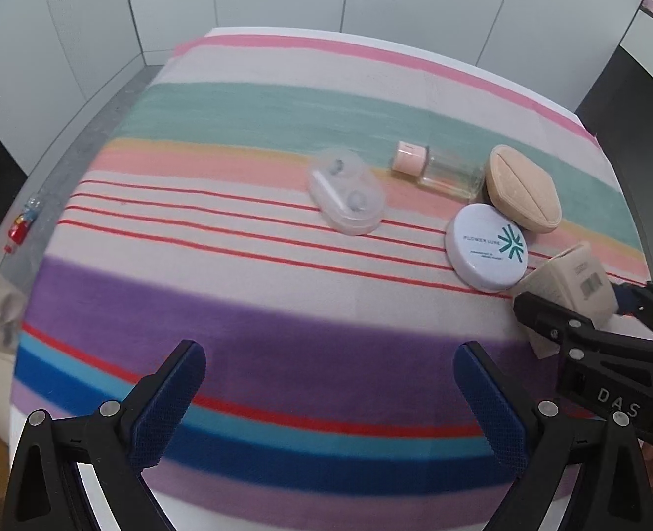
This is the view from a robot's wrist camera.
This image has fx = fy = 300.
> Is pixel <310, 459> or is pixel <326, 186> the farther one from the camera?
pixel <326, 186>
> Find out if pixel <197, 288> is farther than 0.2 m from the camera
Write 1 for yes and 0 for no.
0
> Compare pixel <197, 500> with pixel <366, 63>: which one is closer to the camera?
pixel <197, 500>
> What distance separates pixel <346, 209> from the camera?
0.167 m
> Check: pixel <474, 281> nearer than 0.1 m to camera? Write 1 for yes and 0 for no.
0
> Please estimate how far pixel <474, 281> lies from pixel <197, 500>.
0.193 m
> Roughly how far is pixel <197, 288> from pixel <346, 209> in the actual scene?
0.093 m
